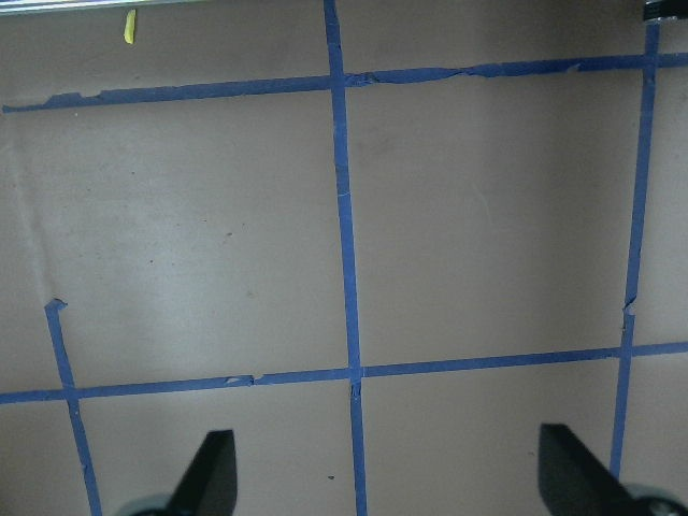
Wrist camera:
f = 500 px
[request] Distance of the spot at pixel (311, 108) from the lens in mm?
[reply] 379 millimetres
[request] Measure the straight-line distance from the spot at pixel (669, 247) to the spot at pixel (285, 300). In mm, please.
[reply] 326 millimetres
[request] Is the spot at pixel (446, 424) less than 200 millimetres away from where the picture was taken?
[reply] Nope
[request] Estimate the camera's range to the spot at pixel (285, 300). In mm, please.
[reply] 417 millimetres
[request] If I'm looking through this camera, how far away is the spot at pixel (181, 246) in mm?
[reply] 402 millimetres
